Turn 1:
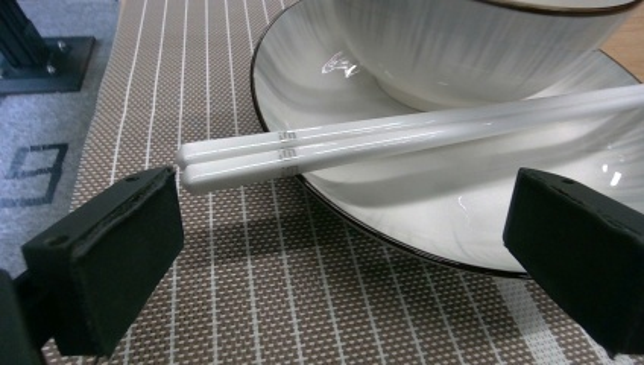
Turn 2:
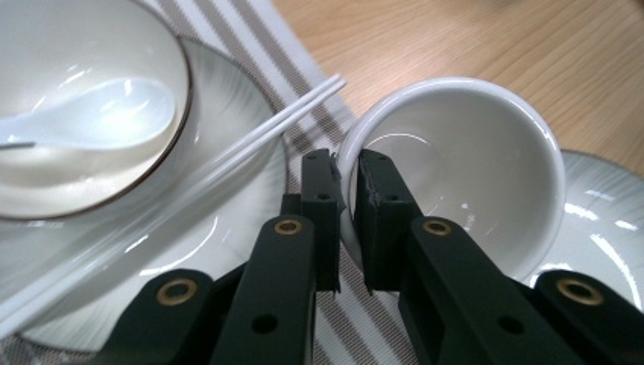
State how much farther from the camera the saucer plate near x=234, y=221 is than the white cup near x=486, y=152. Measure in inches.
about 2.6 in
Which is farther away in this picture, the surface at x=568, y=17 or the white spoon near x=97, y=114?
the surface at x=568, y=17
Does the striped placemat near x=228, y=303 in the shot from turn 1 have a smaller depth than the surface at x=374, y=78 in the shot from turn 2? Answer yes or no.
yes
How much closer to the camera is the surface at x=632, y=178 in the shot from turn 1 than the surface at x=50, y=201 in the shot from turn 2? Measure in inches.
1.6 in
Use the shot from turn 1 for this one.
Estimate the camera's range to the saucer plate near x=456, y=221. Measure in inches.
about 4.9 in
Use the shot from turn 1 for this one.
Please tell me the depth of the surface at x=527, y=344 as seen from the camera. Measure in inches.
about 4.3 in
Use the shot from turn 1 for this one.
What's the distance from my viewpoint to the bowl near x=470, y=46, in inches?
about 4.0 in
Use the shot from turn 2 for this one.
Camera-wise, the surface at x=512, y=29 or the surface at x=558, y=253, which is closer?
the surface at x=558, y=253
